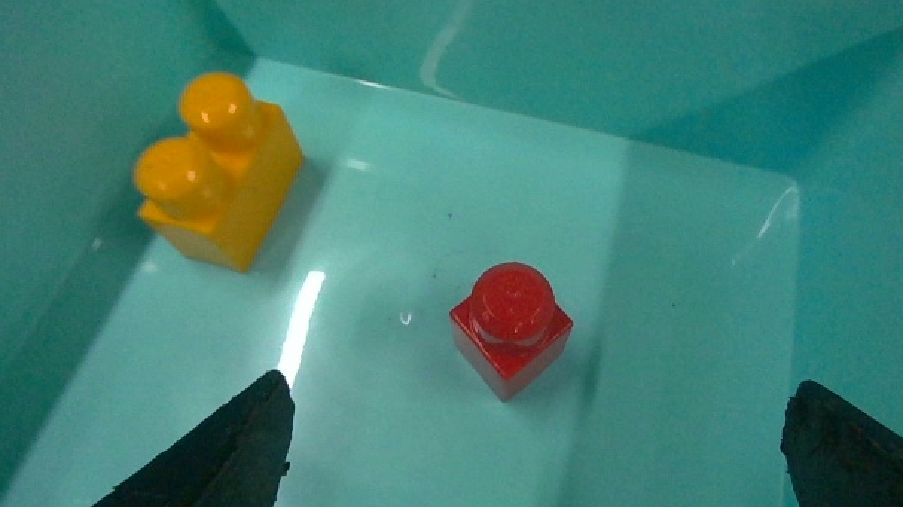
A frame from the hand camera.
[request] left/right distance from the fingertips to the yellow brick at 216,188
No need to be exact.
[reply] Looks like 10 centimetres to the left.
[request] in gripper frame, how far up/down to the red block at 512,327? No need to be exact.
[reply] It's 4 centimetres down.
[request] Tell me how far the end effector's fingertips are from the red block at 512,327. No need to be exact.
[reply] 8 centimetres away.
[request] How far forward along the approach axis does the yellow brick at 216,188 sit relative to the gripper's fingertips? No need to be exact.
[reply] Still 12 centimetres.
